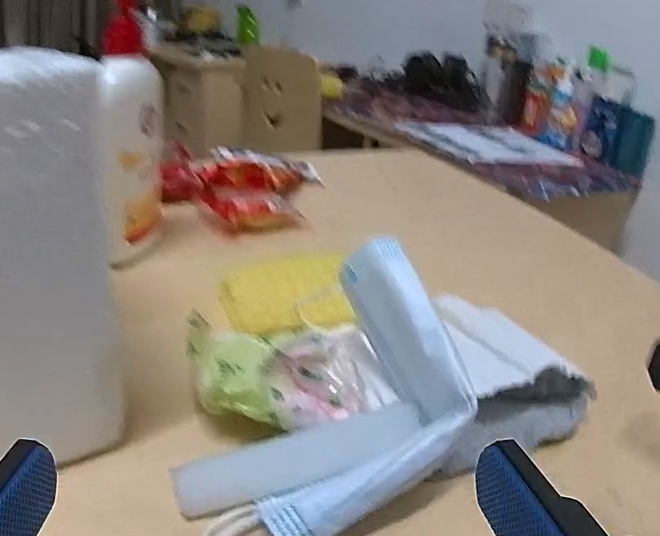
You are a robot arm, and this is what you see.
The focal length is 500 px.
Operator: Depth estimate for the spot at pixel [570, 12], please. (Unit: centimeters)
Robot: Approximately 104.8 cm.
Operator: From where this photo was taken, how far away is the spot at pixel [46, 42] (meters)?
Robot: 2.814 m from the camera.
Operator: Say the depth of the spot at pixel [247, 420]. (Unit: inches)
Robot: Roughly 9.2 in.
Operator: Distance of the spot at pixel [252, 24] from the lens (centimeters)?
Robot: Maybe 232.7 cm.
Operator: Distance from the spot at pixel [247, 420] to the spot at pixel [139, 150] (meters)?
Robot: The distance is about 0.197 m.
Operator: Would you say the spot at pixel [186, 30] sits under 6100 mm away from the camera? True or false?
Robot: True.
